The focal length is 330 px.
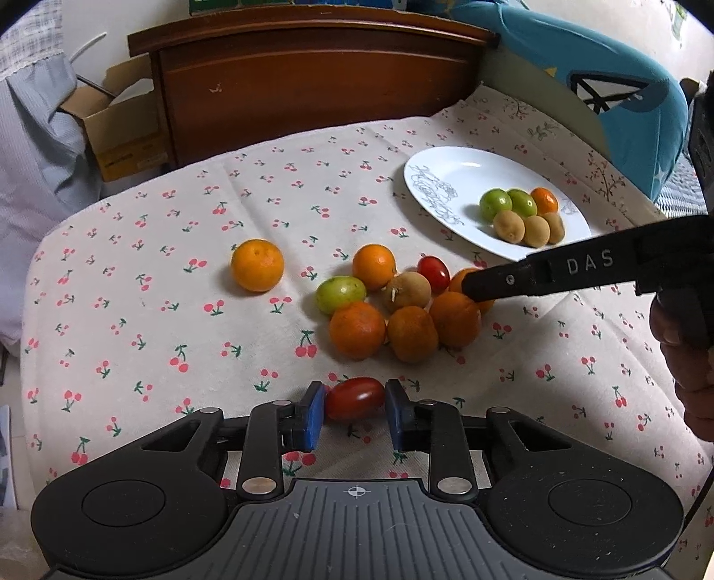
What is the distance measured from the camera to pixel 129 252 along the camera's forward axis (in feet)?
0.737

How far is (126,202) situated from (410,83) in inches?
15.62

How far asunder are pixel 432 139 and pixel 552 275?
0.345 metres

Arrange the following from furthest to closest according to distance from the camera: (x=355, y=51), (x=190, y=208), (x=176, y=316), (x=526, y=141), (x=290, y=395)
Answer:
1. (x=526, y=141)
2. (x=355, y=51)
3. (x=190, y=208)
4. (x=176, y=316)
5. (x=290, y=395)

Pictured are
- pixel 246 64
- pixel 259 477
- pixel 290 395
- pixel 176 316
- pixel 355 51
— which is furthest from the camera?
pixel 355 51

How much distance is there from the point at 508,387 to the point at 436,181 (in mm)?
217

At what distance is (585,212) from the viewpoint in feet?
1.076

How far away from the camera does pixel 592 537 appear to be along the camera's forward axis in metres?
0.037

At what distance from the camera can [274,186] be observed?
11.29 inches

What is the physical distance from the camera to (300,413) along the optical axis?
0.358ft

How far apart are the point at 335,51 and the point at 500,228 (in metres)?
0.298

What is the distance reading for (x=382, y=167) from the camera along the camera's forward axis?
329mm

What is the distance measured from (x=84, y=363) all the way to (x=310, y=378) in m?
0.154

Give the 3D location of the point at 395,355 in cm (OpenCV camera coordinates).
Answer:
(2.2, 2.8, 19.4)

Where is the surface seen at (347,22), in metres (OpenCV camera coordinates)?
(-0.012, -0.332, 0.282)

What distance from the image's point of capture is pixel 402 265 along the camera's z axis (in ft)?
0.791

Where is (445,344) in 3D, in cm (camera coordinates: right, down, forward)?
(5.3, 2.2, 19.7)

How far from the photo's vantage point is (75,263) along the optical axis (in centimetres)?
21.1

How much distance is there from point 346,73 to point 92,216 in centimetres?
34.4

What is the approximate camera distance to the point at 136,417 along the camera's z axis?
0.150 metres

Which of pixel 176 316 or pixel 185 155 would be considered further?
pixel 185 155

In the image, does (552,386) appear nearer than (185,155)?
Yes
